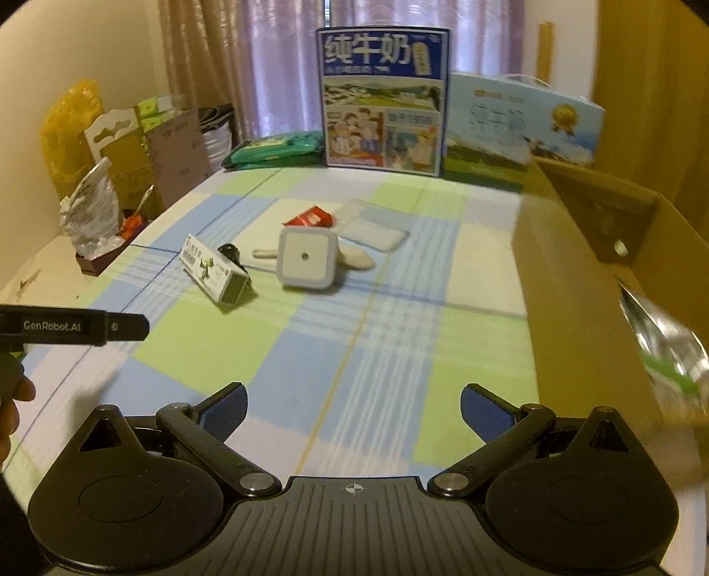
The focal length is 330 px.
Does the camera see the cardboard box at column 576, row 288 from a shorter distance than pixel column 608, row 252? yes
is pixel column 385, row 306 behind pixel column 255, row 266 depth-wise no
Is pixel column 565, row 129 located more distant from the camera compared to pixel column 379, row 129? no
